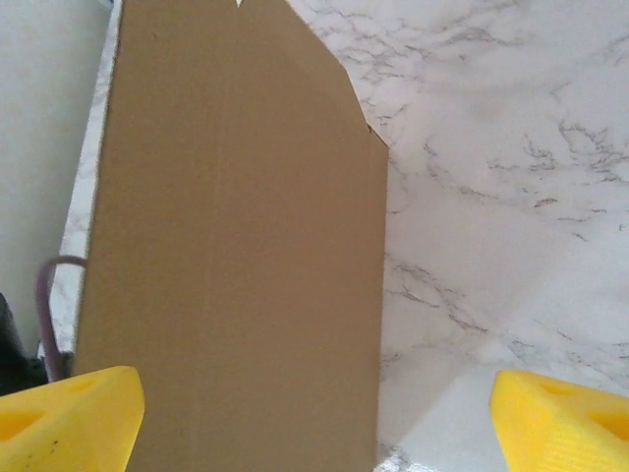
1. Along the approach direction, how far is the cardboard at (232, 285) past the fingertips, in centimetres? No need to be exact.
approximately 8 cm
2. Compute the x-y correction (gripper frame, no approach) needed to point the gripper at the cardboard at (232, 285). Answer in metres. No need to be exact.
left by 0.04 m, down by 0.02 m
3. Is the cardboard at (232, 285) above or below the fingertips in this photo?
above
